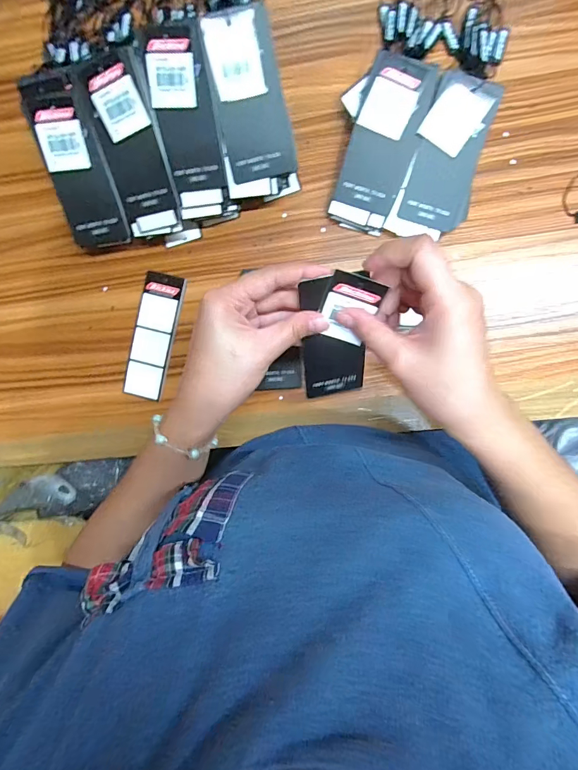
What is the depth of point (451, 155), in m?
0.307
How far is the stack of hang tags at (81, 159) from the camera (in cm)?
32.0
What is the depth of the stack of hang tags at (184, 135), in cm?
31.1
